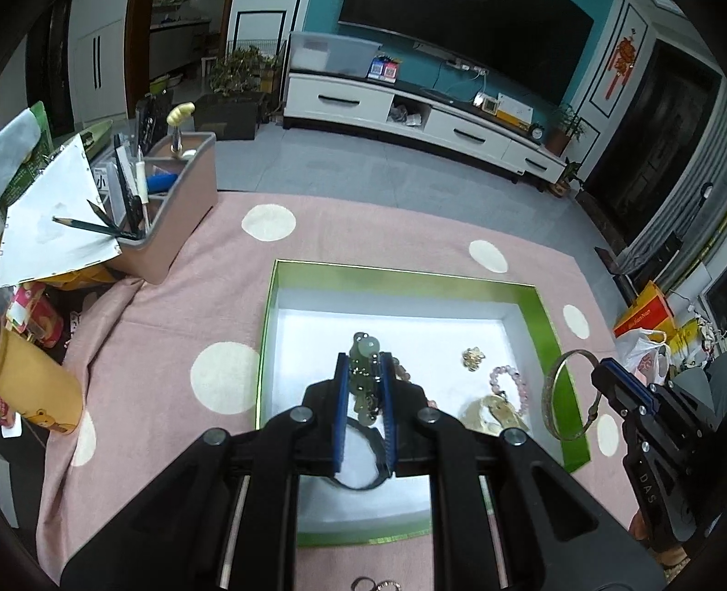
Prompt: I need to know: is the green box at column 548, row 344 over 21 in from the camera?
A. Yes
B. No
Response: B.

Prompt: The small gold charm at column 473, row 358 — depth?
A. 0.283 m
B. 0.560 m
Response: A.

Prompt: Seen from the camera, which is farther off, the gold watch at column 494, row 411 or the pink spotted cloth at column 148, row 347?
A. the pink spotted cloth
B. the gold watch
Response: B.

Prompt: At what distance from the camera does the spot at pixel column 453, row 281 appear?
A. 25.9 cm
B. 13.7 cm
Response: A.

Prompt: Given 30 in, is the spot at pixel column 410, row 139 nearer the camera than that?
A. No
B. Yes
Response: A.

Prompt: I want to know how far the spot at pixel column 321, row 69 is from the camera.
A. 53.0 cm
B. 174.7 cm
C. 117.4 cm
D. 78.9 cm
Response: C.

